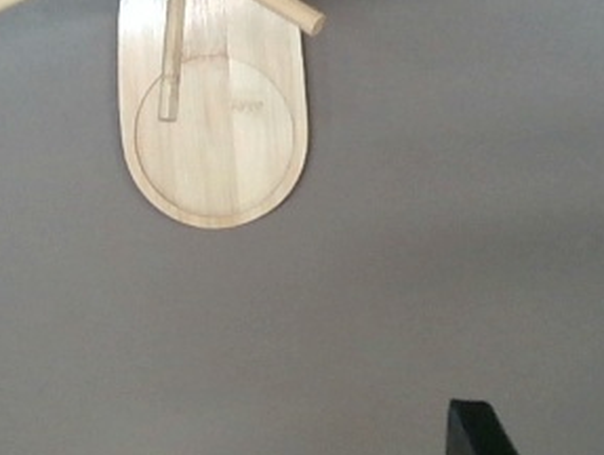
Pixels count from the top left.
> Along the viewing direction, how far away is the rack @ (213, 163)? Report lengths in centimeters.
Somewhere near 60.0 cm.
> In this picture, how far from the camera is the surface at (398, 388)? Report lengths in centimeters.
It's 65.2 cm away.
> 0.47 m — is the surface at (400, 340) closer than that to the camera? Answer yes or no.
no
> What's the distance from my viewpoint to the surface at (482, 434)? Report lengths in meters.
0.140 m.
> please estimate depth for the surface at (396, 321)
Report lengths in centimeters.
That's 64.1 cm.
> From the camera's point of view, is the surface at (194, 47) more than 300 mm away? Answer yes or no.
yes
